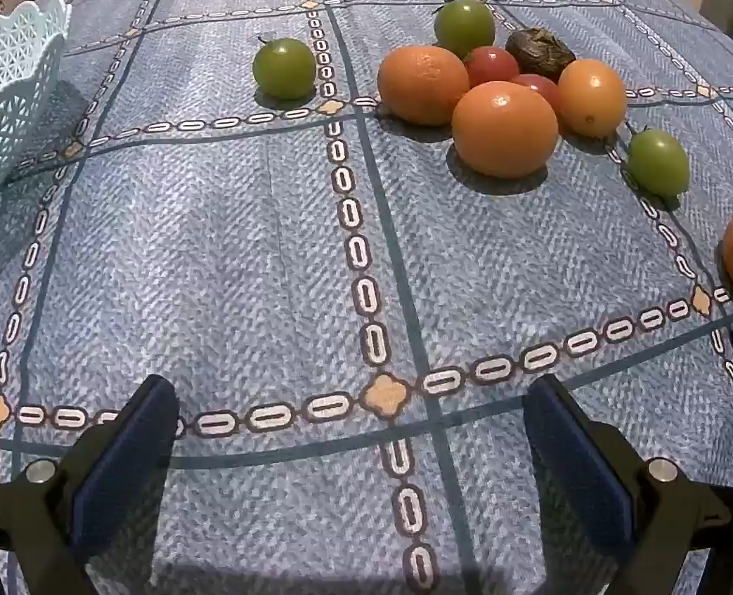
[request] Which is closer: the spot at pixel 674,373, the dark wrinkled fruit @ 540,50? Return JSON.
[reply] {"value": "spot at pixel 674,373"}
[request] Which is more close to camera, the spot at pixel 114,72 or the spot at pixel 348,268? Return JSON.
[reply] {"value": "spot at pixel 348,268"}
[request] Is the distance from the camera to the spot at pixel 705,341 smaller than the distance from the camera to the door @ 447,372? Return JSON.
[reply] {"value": null}
[request] how about the spot at pixel 72,247, is it farther than 6.4 cm from the camera
Return JSON.
[reply] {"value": true}
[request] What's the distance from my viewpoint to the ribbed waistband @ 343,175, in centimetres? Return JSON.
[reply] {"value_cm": null}
